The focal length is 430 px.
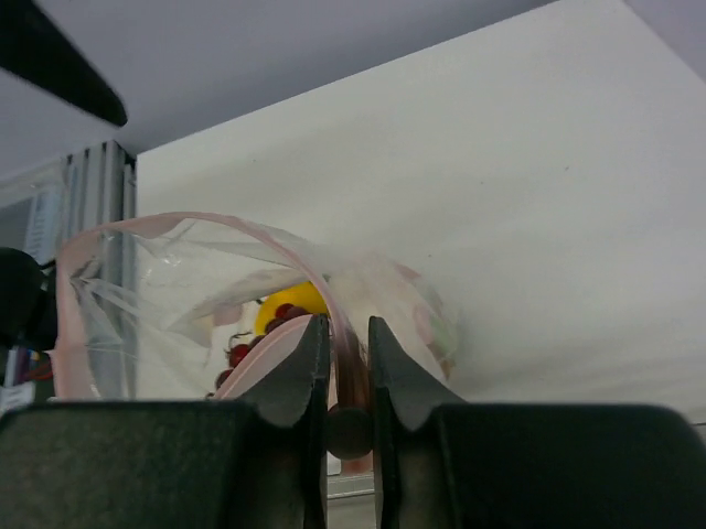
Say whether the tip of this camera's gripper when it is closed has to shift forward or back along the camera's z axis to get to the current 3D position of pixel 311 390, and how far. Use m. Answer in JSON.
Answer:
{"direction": "back", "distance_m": 0.066}

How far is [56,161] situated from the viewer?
66.1 centimetres

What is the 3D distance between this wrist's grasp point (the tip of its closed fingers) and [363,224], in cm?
35.0

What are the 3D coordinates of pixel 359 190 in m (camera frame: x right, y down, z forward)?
(0.002, -0.094, 0.516)

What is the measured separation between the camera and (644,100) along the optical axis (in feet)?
1.594

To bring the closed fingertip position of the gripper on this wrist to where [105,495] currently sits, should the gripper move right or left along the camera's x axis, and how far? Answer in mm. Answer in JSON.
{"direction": "left", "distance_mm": 16}

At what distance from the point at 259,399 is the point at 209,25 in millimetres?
613

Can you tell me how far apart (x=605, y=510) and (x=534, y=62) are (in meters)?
0.626

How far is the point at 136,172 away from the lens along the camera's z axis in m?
0.625

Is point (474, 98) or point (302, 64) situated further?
point (302, 64)

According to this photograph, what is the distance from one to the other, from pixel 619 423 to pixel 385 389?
0.178 ft

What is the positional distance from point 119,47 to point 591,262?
61.8 cm

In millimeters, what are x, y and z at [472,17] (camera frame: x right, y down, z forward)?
(171, -374, 634)

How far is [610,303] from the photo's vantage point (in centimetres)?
39.6

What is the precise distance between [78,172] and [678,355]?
774mm

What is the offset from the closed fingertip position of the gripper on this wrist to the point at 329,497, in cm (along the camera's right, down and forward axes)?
(-2.2, 17.7, 21.9)

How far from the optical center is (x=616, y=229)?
42.6 centimetres

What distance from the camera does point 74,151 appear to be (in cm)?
66.4

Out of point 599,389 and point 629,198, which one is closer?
point 599,389

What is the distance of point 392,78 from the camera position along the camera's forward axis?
1.930 ft

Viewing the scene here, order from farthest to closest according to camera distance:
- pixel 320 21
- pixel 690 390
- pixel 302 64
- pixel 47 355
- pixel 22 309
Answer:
pixel 302 64, pixel 320 21, pixel 47 355, pixel 22 309, pixel 690 390

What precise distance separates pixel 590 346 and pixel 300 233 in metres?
0.320

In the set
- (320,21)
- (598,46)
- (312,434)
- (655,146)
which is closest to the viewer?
(312,434)

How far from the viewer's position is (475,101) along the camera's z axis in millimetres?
539

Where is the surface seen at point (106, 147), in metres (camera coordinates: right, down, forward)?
(-0.384, -0.187, 0.655)

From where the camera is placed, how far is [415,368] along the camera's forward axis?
3.78 inches
